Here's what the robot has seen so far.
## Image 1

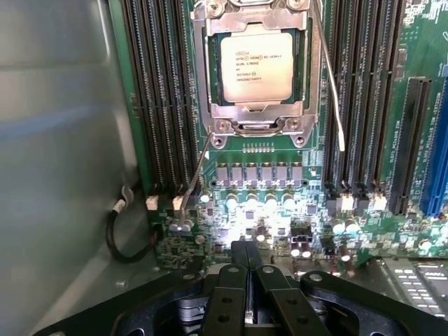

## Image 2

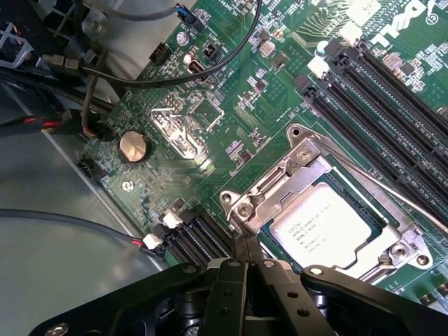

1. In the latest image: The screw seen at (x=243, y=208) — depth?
approximately 6.4 inches
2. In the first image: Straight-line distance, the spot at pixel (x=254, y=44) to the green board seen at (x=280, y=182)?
approximately 3.7 inches
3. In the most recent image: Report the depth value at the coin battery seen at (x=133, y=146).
approximately 7.0 inches
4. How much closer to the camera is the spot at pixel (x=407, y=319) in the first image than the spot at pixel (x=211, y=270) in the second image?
1.6 inches
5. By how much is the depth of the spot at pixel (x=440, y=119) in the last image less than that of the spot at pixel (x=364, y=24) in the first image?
0.8 inches
